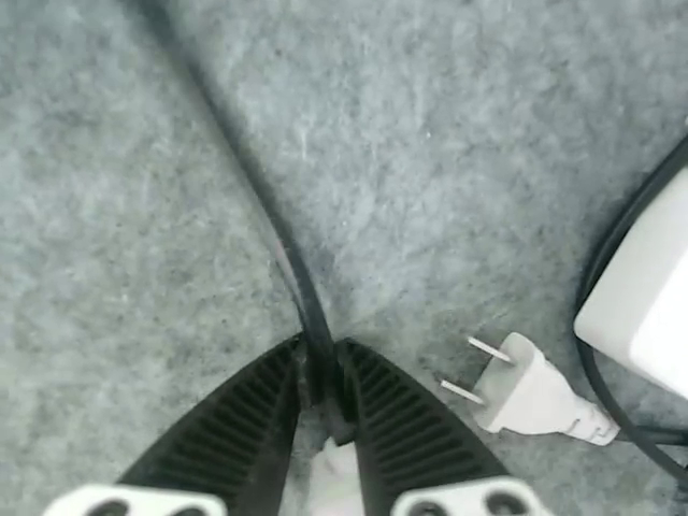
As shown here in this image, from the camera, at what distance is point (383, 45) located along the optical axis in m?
0.10

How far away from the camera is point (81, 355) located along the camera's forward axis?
112 mm

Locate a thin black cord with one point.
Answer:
(258, 205)

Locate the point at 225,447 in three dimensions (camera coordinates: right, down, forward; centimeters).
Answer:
(-2.3, 3.4, 8.8)

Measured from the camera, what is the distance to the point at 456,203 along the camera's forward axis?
11.6 centimetres

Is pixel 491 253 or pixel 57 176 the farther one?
pixel 491 253

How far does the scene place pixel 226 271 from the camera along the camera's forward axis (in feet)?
0.37

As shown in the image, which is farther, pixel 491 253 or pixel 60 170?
pixel 491 253

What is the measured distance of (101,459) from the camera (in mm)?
121

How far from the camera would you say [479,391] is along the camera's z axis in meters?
0.14

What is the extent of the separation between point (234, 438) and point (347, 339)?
0.04 metres

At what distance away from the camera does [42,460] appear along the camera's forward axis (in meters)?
0.12

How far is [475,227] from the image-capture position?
119 millimetres

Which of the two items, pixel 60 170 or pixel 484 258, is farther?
pixel 484 258

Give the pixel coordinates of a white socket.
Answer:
(645, 300)

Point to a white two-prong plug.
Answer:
[526, 398]

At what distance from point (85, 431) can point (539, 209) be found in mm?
123

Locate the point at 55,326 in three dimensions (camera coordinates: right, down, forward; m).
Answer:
(-0.067, 0.015, 0.109)

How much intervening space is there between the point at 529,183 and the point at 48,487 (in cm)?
14.1

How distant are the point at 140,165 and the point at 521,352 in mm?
104
